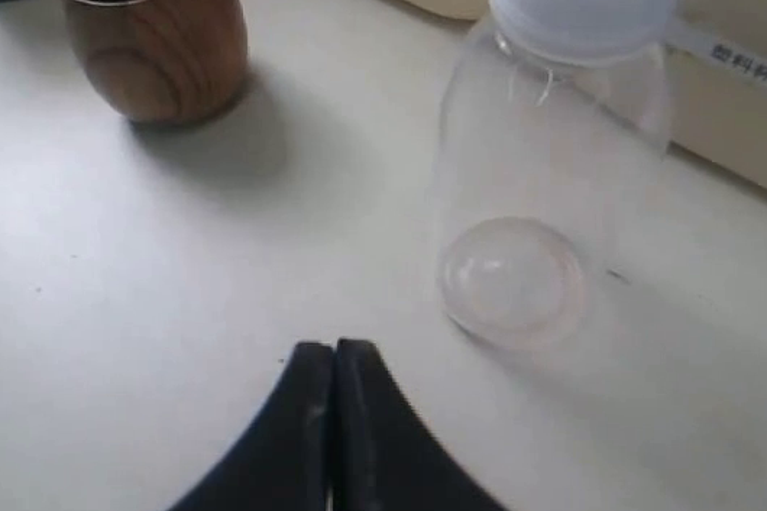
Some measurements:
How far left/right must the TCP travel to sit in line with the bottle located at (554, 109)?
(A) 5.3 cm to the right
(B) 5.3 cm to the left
(A) 5.3 cm to the right
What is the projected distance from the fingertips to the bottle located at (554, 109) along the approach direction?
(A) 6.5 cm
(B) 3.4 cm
(A) 6.5 cm
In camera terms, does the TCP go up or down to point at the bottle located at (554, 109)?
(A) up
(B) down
(A) up
